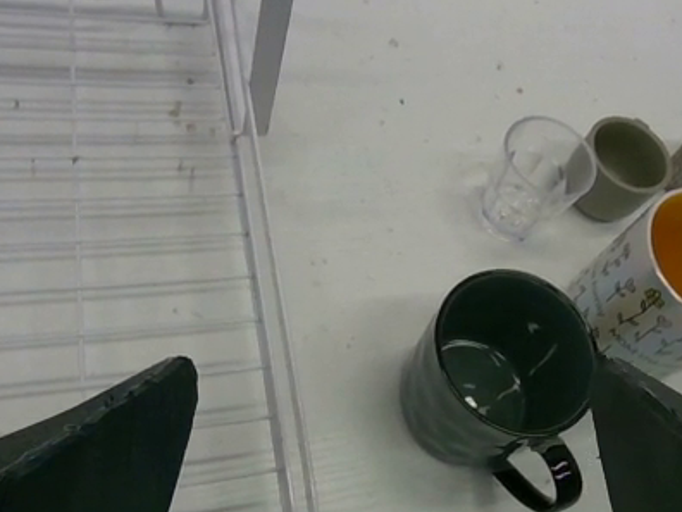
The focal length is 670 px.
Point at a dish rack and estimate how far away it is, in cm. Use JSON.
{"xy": [66, 218], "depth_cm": 39.5}
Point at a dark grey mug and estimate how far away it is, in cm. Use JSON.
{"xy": [500, 371], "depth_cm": 41.8}
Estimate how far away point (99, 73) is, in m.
0.446
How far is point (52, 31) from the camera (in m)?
0.450
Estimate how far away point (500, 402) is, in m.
0.413
